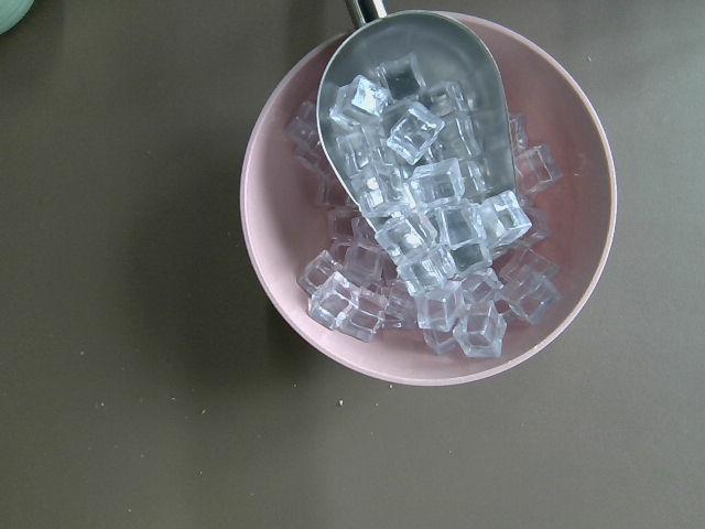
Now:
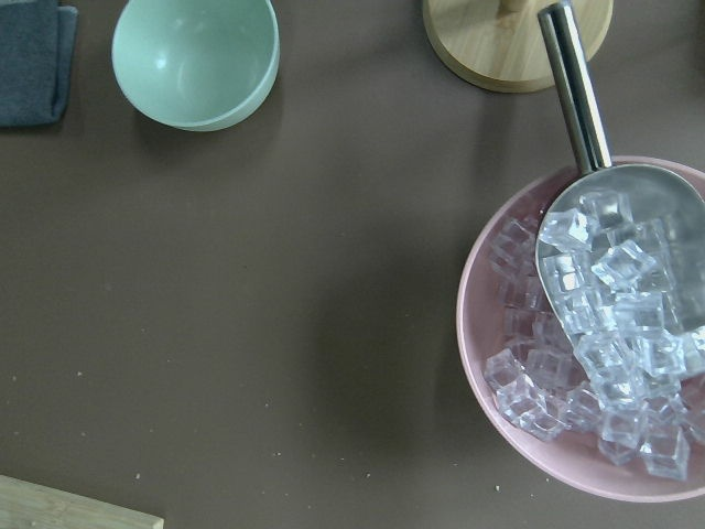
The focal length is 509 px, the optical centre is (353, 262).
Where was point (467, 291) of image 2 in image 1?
[256, 183]
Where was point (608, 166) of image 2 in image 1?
[382, 17]
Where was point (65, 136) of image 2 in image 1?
out of view
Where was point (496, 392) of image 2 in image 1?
[311, 296]
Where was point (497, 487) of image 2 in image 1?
[340, 402]
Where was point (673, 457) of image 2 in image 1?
[482, 333]
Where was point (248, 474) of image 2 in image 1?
[70, 431]
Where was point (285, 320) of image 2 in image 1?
[93, 255]
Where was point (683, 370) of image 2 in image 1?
[485, 238]
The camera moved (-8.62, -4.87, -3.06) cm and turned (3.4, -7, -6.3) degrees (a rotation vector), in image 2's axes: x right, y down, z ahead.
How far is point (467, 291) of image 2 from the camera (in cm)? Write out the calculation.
Same point in image 1: (256, 183)
Lens distortion: small
Without the rotation = (256, 183) rotated by (-3.4, 7, 6.3) degrees = (327, 208)
Shift in x = 327 − 467 = -140 px
Pixels from centre = 327 − 353 = -26 px
Depth = (focal length × move right − pixels from centre × move ahead) / shift = (509 × (-8.62) − (-26) × (-3.06)) / (-140) = (-4387.58 − 79.56) / (-140) = -4467.14 / (-140) = 31.9 cm
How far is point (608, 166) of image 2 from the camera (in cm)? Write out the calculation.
Same point in image 1: (382, 17)
Lens distortion: small
Without the rotation = (382, 17) rotated by (-3.4, 7, 6.3) degrees = (468, 57)
Shift in x = 468 − 608 = -140 px
Pixels from centre = 468 − 353 = 115 px
Depth = (focal length × move right − pixels from centre × move ahead) / shift = (509 × (-8.62) − 115 × (-3.06)) / (-140) = (-4387.58 − (-351.9)) / (-140) = -4035.68 / (-140) = 28.8 cm
